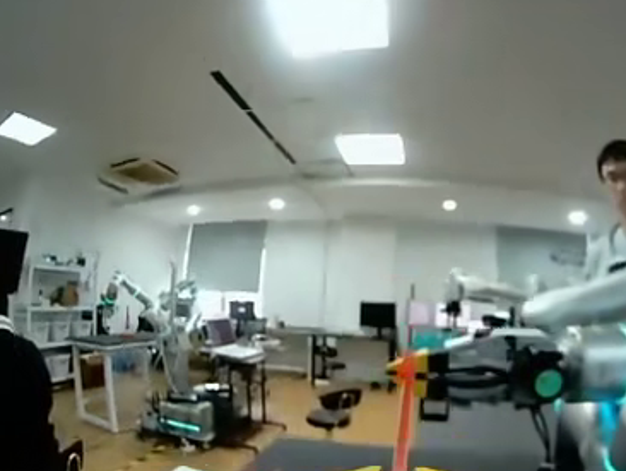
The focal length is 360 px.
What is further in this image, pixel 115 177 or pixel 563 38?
pixel 115 177

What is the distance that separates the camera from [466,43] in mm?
1774

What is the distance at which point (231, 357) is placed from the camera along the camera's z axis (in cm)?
239.4

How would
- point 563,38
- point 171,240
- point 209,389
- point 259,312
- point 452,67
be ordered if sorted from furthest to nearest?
point 171,240 > point 259,312 > point 209,389 > point 452,67 > point 563,38

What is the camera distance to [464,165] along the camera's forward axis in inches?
135.72

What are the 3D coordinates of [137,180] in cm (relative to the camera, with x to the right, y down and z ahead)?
(-227.2, -79.1, 426.0)

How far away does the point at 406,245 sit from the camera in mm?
5139

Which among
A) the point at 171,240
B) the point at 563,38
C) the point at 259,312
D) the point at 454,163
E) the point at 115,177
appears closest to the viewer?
the point at 563,38

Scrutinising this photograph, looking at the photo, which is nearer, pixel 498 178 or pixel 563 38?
pixel 563 38

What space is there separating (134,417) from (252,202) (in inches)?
121.95

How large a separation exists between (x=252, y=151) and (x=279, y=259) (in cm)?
239.1

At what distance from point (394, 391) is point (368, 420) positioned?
54.02 inches

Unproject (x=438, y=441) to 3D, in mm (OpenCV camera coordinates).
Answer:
(614, 1047, 1556)

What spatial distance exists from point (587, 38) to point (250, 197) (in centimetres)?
409.4

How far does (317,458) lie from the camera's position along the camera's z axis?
0.734 meters

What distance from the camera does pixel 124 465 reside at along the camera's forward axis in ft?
6.228

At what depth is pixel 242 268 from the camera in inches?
230.13

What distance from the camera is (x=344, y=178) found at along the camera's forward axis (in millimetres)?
4048

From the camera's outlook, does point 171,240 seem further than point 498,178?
Yes

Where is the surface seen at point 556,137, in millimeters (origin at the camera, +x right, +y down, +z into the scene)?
(1951, -943, 2494)

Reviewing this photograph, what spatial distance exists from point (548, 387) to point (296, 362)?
16.726 ft

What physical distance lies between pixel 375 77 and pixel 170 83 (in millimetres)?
1449

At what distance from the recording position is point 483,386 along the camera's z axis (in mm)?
320
